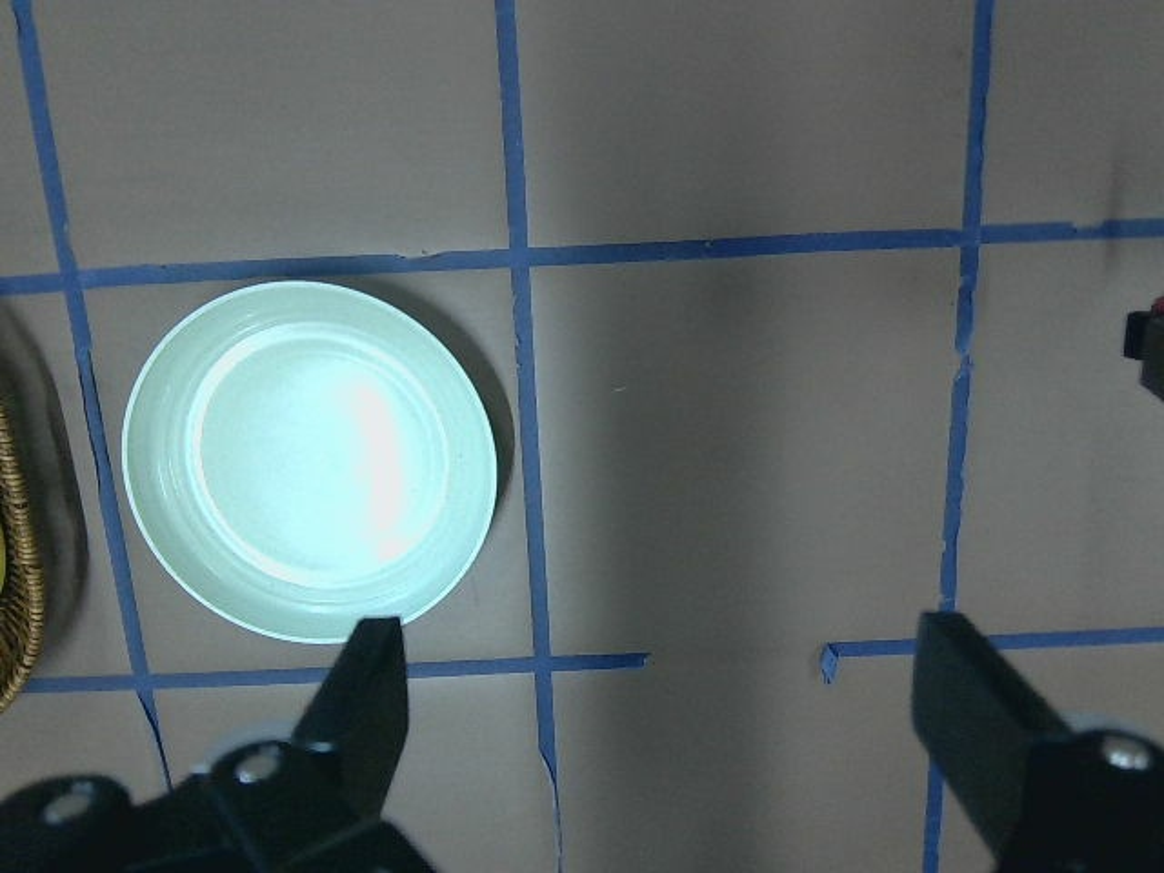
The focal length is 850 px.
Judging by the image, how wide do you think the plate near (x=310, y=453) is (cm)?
about 19.9 centimetres
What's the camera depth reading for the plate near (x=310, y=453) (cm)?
about 47.1 centimetres
